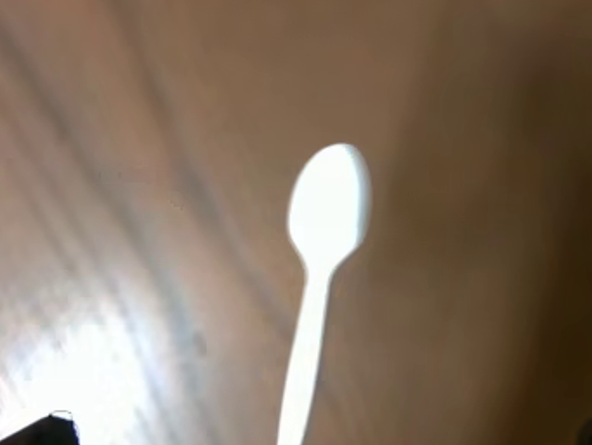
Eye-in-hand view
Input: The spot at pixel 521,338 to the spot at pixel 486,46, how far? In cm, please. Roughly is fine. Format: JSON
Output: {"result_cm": 16}
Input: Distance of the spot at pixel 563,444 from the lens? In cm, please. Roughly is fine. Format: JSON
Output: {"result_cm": 30}
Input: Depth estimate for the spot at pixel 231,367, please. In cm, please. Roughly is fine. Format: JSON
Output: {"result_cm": 30}
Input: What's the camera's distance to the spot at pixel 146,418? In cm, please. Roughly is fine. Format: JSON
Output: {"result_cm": 29}
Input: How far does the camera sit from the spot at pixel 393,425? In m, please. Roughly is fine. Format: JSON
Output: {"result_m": 0.30}
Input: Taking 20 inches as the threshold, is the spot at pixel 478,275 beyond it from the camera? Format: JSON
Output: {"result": false}
